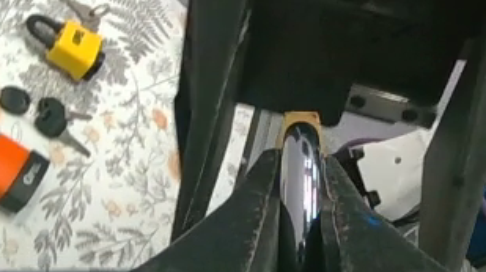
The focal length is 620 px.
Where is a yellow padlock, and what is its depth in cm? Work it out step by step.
Location: (73, 46)
Edges: (25, 21), (101, 65)
Span in the image = √((101 - 25)² + (65 - 21)²) = 88 px
Actual span ≈ 7.2 cm
Depth = focal length · actual span / span in the image = 620 · 7.2 / 88 = 50.7 cm
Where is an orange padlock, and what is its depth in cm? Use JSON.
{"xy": [7, 175], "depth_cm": 41.8}
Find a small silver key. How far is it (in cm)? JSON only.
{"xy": [90, 14], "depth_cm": 60.9}
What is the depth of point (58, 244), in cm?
44.8
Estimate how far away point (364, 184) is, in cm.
55.2
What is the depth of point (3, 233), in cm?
41.7
